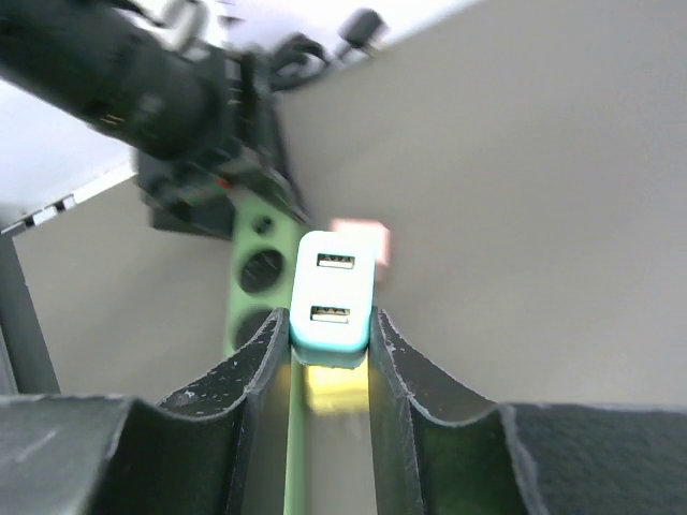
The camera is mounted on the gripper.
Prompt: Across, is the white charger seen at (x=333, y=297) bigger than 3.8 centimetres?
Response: no

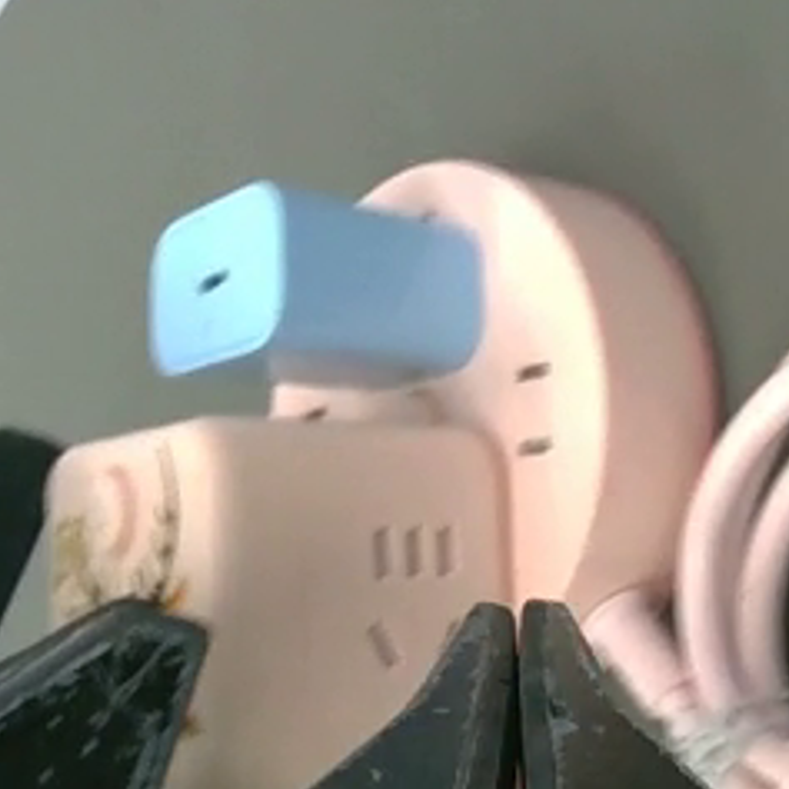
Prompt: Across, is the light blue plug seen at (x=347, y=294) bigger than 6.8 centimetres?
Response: no

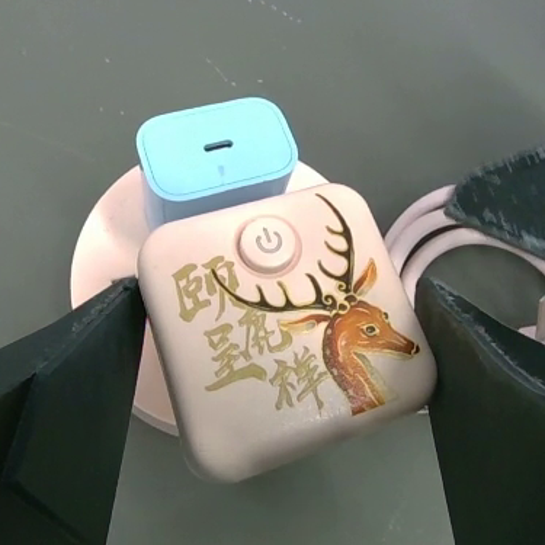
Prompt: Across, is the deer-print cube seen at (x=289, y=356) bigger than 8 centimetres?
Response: no

